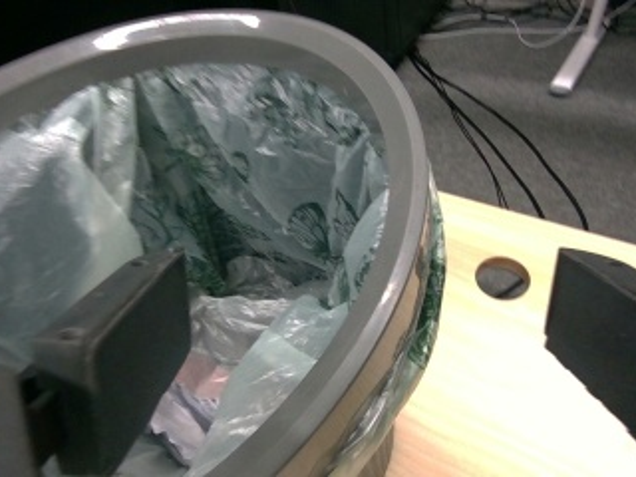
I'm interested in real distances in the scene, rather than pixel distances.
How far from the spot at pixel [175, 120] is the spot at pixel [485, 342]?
My estimate is 30.5 centimetres.
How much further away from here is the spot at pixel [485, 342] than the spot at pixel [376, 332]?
It's 27.4 centimetres farther away.
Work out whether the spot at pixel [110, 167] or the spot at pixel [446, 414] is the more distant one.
the spot at pixel [446, 414]
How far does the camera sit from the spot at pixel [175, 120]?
Roughly 25.6 centimetres from the viewpoint.
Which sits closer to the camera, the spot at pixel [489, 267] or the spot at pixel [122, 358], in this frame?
The spot at pixel [122, 358], I think.
